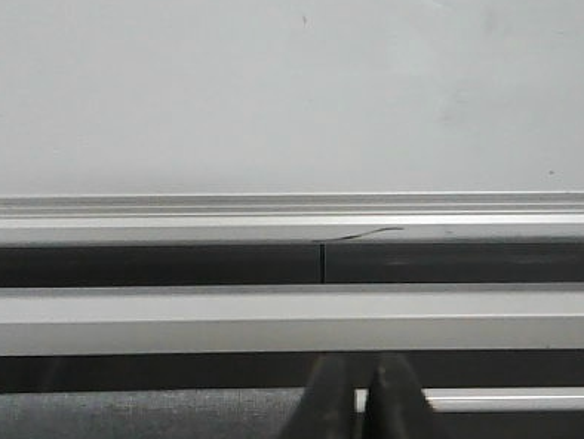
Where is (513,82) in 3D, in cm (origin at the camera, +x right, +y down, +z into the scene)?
(6.9, -4.3, 22.2)

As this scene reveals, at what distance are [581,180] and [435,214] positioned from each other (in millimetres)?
52

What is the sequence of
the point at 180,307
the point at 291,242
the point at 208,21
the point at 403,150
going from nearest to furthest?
the point at 208,21
the point at 403,150
the point at 291,242
the point at 180,307

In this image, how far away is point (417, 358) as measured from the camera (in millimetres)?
306

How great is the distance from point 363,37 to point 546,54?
0.06 meters

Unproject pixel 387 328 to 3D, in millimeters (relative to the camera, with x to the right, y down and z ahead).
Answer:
(38, 43, 286)

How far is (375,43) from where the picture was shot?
0.22 m

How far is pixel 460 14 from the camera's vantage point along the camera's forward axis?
0.688 feet

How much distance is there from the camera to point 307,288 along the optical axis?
28.7cm

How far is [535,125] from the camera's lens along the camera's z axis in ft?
0.76

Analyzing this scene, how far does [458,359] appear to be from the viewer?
0.31 m

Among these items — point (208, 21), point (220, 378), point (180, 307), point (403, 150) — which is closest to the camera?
point (208, 21)

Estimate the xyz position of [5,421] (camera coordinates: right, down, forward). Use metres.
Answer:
(-0.122, 0.086, 0.332)

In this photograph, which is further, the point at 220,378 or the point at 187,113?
the point at 220,378

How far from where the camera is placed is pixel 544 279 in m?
0.28

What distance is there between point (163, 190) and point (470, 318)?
0.12m

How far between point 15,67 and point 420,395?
7.10 inches

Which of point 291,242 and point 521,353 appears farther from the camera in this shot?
point 521,353

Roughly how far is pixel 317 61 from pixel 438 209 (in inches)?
2.75

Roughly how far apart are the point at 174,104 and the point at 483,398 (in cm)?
18.8

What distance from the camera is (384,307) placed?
28.4 centimetres

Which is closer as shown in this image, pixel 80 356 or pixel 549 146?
pixel 549 146

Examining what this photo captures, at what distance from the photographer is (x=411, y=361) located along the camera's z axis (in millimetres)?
307
